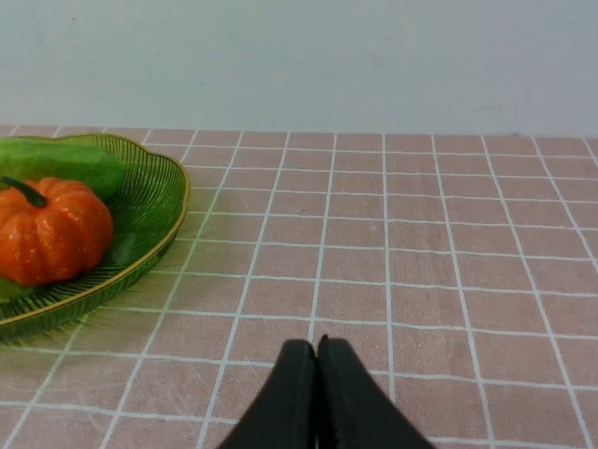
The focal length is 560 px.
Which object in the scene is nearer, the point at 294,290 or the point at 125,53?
the point at 294,290

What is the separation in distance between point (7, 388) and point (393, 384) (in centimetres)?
21.5

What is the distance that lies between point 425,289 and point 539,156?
0.22 meters

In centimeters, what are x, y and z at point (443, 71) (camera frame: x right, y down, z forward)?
(12.9, -13.7, 51.1)

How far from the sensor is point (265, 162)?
521mm

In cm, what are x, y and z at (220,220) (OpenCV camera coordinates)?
(-6.2, -0.3, 44.6)

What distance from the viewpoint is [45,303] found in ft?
1.21

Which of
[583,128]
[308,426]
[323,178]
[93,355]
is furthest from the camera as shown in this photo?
[583,128]

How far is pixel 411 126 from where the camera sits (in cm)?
55.1

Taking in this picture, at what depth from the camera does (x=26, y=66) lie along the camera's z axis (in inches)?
21.89

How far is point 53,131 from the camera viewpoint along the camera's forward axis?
58.7 centimetres

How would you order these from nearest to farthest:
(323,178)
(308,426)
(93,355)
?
1. (308,426)
2. (93,355)
3. (323,178)

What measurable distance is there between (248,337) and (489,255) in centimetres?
17.8

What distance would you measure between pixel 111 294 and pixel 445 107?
347 mm

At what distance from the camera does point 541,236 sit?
1.350 ft

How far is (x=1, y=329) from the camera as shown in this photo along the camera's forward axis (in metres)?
0.31

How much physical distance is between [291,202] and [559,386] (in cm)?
24.0

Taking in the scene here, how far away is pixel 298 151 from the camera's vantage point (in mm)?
537

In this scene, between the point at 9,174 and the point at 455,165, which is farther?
the point at 455,165

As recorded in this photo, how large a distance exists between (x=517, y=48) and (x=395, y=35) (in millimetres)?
106

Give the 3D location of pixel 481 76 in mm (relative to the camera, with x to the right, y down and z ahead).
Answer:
(163, -133, 511)

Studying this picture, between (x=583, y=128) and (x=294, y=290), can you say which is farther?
(x=583, y=128)

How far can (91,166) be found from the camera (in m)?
0.41
